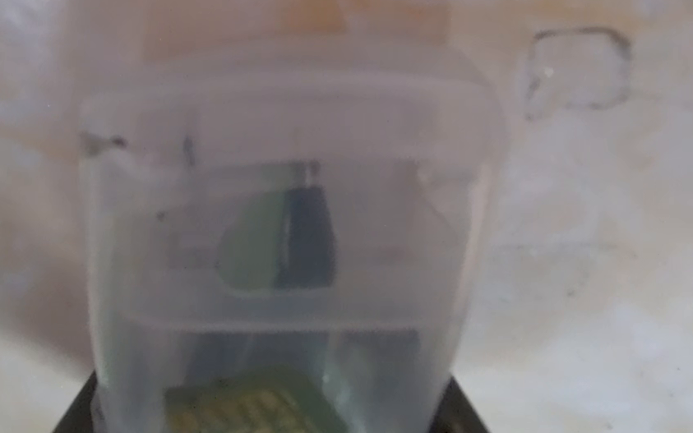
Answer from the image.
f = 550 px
**What's the 3D distance the surface at column 564, row 38 to the surface at column 54, row 283?**
7.5 centimeters

**Could you figure out which of the surface at column 33, row 359 and the surface at column 508, row 82 is farther away?**
the surface at column 33, row 359

**Tell me the distance from the viewpoint to the surface at column 54, row 283.**
8.0 centimeters

**Measured from the camera, is the surface at column 581, row 126 farther than the surface at column 69, row 368?**
no

**Tell me the distance from the camera to the surface at column 672, row 200.**
8.6 centimeters

**please estimate depth for the surface at column 564, row 38**
6.4 centimeters

**Work out how far the surface at column 69, row 368 is from the surface at column 33, row 359.**
0.6 centimeters

